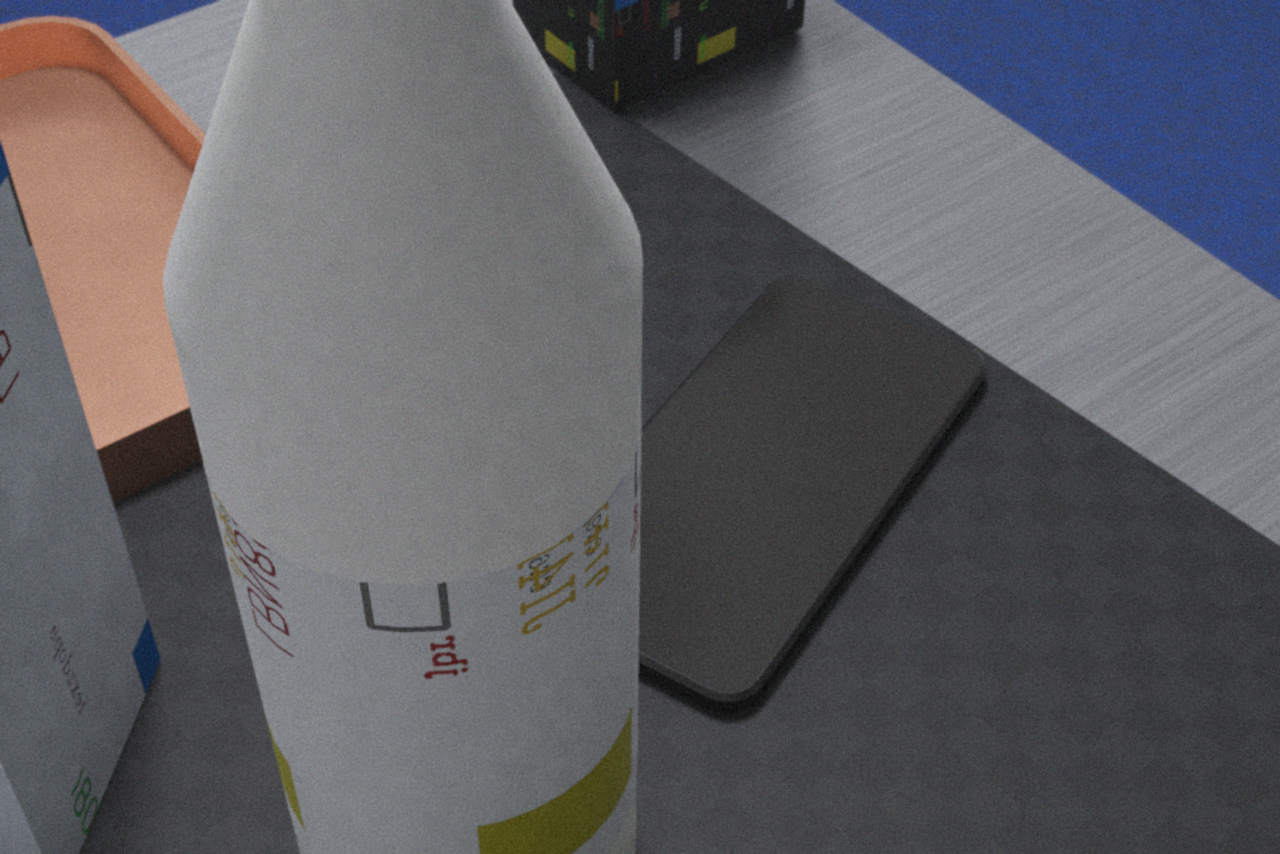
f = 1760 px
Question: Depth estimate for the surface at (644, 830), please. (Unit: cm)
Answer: The photo places the surface at (644, 830) at a depth of 42.1 cm.

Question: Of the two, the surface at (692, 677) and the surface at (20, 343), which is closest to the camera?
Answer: Depth-wise, of the surface at (692, 677) and the surface at (20, 343), the nearer is the surface at (20, 343).

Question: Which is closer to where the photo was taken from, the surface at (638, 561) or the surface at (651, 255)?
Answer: Between the surface at (638, 561) and the surface at (651, 255), the one that comes first in depth is the surface at (638, 561).

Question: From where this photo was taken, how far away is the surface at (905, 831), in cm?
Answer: The z-distance from the camera to the surface at (905, 831) is 42.2 cm.

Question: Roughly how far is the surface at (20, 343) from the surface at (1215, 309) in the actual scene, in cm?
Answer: The segment joining the surface at (20, 343) and the surface at (1215, 309) has a length of 36.6 cm.

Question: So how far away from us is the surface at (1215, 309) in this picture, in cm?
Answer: The surface at (1215, 309) is at a depth of 55.5 cm.

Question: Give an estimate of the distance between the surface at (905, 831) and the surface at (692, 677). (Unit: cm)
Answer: The surface at (905, 831) and the surface at (692, 677) sit about 6.4 cm from each other.

